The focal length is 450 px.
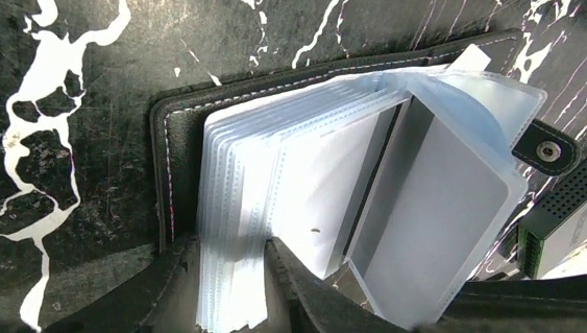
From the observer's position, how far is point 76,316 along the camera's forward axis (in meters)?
0.076

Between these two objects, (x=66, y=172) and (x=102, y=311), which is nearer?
(x=102, y=311)

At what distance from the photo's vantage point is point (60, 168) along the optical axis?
10.8 cm

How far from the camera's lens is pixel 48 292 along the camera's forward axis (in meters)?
0.129

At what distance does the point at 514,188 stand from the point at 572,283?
0.045 meters

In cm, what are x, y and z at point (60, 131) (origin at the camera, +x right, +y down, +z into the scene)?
(-5.5, -0.9, 10.2)

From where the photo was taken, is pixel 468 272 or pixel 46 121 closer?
pixel 46 121

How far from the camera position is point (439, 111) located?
5.72 inches

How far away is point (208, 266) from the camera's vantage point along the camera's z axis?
0.148m

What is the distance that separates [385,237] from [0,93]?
0.456 feet

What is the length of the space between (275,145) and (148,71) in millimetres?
38

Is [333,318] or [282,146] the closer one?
[333,318]

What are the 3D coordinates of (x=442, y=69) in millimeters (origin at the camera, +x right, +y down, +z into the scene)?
(52, -34, 169)

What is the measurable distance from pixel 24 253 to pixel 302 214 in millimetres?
86

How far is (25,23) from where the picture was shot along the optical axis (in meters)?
0.084

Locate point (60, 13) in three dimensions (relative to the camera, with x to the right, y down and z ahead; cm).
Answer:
(-4.7, -3.1, 8.8)

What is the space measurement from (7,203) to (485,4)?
0.175m

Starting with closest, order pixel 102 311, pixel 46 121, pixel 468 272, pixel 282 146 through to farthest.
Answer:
1. pixel 102 311
2. pixel 46 121
3. pixel 282 146
4. pixel 468 272

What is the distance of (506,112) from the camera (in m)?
0.173

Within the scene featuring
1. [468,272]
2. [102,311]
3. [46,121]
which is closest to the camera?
[102,311]

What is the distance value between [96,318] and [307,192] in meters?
0.084

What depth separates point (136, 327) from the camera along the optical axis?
0.071 m

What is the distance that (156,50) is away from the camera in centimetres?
10.6
